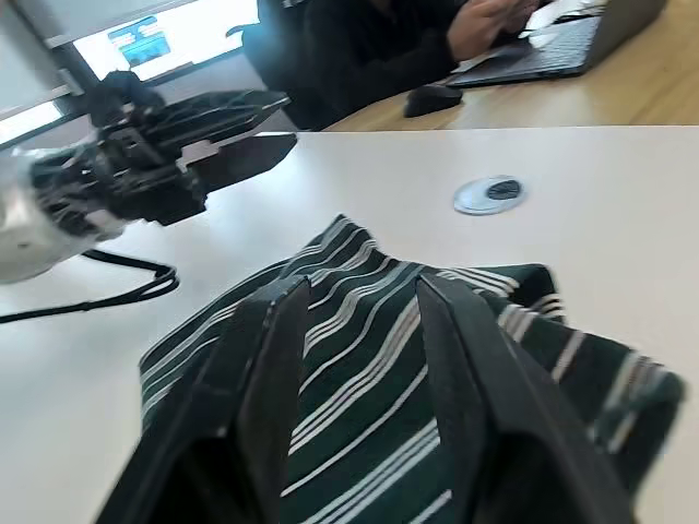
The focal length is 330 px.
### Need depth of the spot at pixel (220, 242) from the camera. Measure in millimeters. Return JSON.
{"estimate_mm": 394}

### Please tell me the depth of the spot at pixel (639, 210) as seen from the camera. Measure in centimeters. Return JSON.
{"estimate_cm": 20.2}

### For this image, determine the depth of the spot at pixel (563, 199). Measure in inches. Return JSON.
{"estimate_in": 9.3}

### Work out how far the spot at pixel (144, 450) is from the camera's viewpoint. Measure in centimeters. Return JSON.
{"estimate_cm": 5.2}

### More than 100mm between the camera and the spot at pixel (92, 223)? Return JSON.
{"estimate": true}

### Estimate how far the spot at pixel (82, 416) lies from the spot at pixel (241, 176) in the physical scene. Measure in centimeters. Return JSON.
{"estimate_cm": 19.8}

